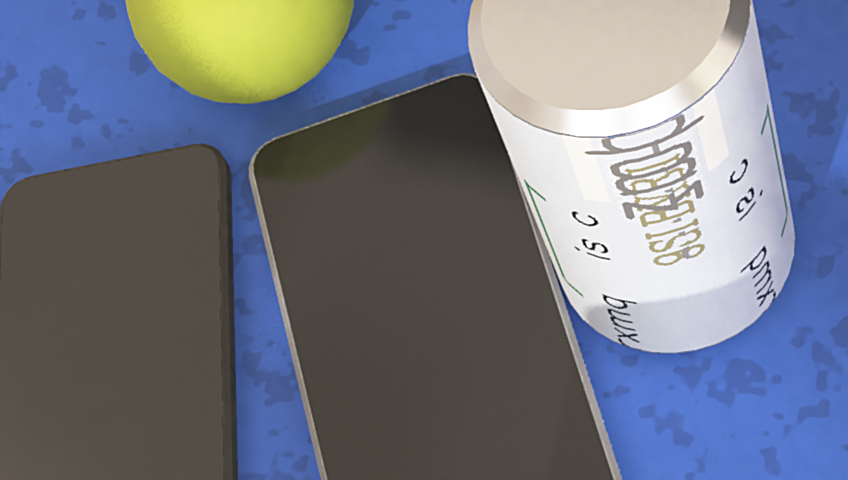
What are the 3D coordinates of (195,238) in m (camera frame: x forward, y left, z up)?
(0.609, 0.067, 0.000)

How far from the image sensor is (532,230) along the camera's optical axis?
1.909 feet

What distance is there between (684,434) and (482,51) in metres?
0.133

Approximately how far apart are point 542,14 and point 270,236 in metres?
0.154

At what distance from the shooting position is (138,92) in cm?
65.1

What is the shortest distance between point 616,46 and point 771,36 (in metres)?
0.149

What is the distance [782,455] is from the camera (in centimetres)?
54.1

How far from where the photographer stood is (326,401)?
1.876ft

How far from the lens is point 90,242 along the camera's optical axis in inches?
24.30

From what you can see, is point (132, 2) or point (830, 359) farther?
point (132, 2)

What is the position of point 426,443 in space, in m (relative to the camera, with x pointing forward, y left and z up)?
(0.558, -0.001, -0.055)

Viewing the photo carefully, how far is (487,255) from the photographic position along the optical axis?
1.908 feet

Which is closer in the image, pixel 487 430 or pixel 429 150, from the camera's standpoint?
pixel 487 430

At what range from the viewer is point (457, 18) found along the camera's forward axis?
63.4cm

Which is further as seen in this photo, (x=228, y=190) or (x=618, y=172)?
(x=228, y=190)

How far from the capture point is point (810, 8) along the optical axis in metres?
0.605

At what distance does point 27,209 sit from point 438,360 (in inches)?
5.70

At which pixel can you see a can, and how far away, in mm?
(644, 159), 471 mm
